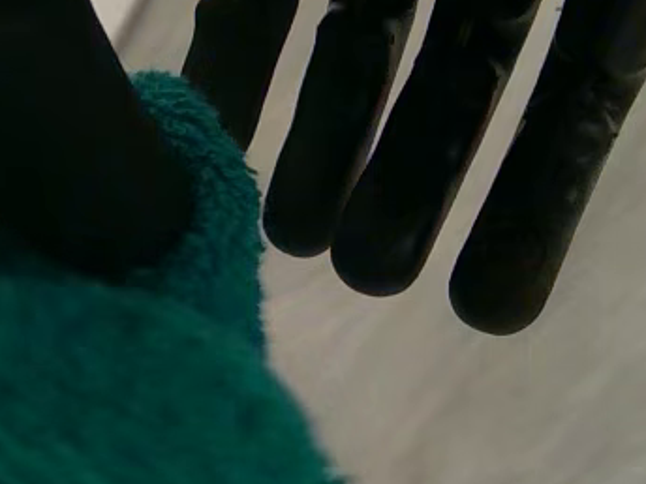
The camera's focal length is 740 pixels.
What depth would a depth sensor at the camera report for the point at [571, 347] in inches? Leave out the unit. 25.2
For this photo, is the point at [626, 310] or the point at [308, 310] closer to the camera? point at [626, 310]
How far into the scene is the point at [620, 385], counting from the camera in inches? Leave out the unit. 24.3
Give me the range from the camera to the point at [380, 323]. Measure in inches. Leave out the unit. 28.5
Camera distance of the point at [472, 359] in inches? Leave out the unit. 26.6
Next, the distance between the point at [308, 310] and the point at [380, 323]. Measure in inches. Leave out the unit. 3.2
